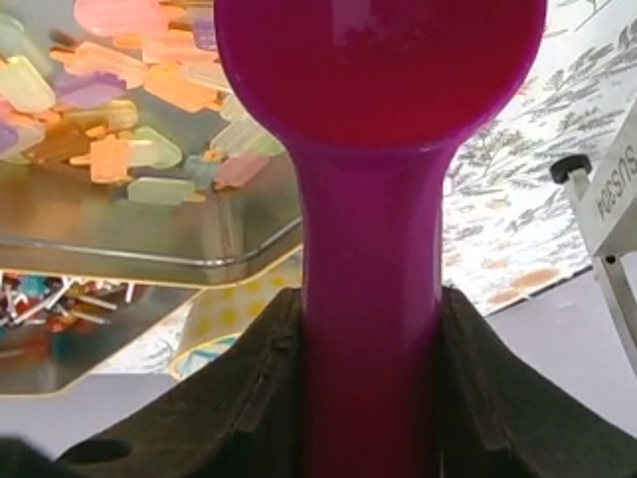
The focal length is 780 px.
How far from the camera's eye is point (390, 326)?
11.1 centimetres

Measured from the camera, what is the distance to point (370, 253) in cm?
10.8

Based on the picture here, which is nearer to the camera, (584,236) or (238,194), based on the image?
(238,194)

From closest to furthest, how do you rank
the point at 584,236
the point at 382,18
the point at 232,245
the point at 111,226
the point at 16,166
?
the point at 382,18 < the point at 16,166 < the point at 111,226 < the point at 232,245 < the point at 584,236

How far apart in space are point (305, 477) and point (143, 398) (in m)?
0.621

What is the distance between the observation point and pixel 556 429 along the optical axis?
7.8 cm

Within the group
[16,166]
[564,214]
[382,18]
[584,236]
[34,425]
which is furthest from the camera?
[34,425]

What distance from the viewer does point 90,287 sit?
430 millimetres

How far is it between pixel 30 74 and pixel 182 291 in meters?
0.167

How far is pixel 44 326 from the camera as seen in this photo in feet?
1.554

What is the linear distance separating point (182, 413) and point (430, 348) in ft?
0.139

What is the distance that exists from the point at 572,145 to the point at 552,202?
76mm

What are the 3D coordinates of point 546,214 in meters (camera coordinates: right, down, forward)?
(0.150, -0.016, 0.500)

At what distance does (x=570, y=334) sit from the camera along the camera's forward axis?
27.37 inches

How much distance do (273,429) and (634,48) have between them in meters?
0.308

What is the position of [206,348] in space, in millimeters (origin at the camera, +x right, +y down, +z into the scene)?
(-61, 61, 443)

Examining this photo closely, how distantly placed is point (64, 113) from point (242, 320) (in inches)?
7.06

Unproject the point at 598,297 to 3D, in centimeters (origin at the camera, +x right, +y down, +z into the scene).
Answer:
(24.9, 5.2, 67.7)

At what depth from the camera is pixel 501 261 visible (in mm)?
571

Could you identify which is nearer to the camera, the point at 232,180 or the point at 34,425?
the point at 232,180

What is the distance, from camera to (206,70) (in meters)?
0.281

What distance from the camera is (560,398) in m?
0.089

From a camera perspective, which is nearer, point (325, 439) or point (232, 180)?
point (325, 439)
